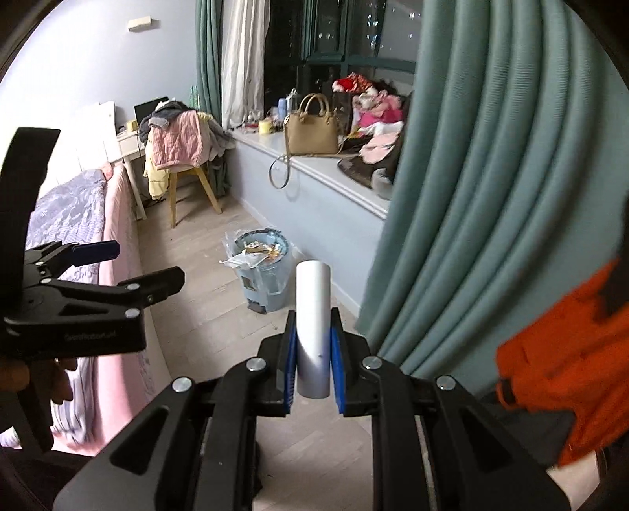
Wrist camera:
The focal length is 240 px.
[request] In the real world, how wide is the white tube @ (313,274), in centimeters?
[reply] 1.4 cm
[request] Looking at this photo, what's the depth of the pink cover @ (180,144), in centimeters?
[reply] 108.5 cm
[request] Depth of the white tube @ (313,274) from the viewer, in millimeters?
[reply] 111 mm
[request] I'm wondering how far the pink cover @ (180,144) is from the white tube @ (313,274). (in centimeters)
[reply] 139.3 cm
